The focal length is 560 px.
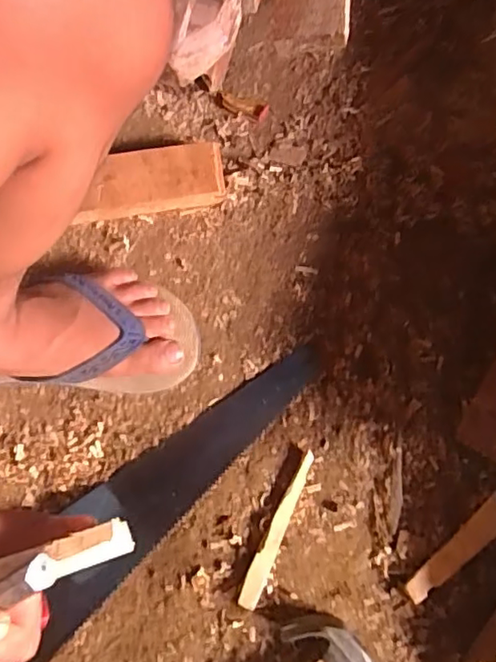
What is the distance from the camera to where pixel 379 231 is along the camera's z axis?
0.565 meters

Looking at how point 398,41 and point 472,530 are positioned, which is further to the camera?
point 398,41

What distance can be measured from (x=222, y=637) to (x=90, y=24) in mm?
479

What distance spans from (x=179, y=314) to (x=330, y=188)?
0.202 meters

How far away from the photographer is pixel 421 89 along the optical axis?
59.5 cm

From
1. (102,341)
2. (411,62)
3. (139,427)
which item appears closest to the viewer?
(102,341)

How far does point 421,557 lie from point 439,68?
510 mm

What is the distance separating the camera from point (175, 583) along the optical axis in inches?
20.14

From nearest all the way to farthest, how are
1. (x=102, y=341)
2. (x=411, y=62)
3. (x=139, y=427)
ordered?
(x=102, y=341) → (x=139, y=427) → (x=411, y=62)

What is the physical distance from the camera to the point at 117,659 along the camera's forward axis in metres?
0.516

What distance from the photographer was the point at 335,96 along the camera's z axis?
591 mm

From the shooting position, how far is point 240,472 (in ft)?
1.733

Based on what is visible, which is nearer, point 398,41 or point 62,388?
point 62,388

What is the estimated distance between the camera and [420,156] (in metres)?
0.569

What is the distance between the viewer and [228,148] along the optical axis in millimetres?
584

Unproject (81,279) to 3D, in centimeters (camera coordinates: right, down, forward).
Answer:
(-14.9, -4.9, 51.6)

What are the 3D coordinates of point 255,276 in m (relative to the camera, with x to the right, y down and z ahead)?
(0.008, -0.057, 0.565)

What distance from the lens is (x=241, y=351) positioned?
55.1cm

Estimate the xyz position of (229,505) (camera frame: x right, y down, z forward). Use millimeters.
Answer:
(-14, 149, 521)

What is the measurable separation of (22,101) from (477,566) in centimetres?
50.1

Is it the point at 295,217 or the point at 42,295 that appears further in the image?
the point at 295,217

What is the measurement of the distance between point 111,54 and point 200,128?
42.6cm

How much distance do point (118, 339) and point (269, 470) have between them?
179mm
